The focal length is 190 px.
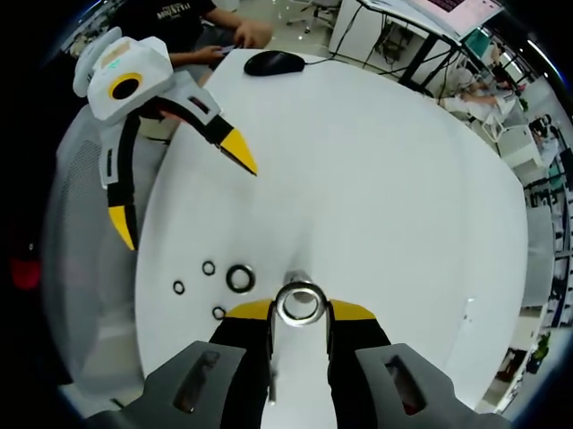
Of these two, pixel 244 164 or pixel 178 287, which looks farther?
pixel 178 287

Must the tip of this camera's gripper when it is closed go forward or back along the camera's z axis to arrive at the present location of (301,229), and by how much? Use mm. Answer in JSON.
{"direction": "forward", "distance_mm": 103}

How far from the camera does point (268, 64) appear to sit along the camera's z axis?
0.821 feet

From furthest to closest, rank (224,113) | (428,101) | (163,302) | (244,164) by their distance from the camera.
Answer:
1. (428,101)
2. (224,113)
3. (163,302)
4. (244,164)

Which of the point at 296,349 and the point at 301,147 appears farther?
the point at 301,147

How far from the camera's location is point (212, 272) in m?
0.21

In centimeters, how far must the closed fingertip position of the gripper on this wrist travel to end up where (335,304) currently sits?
3.5

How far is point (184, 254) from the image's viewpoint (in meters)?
0.21

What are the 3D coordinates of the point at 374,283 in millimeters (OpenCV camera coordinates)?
(108, 86, 224)

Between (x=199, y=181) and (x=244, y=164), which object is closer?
(x=244, y=164)

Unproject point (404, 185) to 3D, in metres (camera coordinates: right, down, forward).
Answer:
(0.170, -0.051, 0.253)

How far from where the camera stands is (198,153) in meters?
0.23

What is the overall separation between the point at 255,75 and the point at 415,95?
35.4 cm

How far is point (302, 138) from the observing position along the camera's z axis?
9.86 inches

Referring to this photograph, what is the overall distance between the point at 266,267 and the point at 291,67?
33.5 cm

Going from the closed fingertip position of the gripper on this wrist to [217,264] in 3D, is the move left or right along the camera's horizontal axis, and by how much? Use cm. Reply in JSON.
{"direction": "left", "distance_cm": 9.6}

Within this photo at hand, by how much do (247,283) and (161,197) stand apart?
169 mm

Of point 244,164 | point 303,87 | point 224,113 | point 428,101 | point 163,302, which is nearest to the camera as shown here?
point 244,164

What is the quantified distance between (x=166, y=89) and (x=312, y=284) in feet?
0.66

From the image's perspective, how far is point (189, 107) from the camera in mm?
132

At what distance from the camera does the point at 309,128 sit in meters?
0.26

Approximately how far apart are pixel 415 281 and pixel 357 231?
126mm

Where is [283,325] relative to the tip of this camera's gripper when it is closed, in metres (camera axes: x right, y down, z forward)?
(-0.016, 0.069, 0.081)

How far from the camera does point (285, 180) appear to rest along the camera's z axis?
0.779ft

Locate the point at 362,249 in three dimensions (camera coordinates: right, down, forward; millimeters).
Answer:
(89, 40, 231)

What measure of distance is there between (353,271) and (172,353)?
0.29m

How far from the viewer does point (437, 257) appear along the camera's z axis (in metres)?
0.24
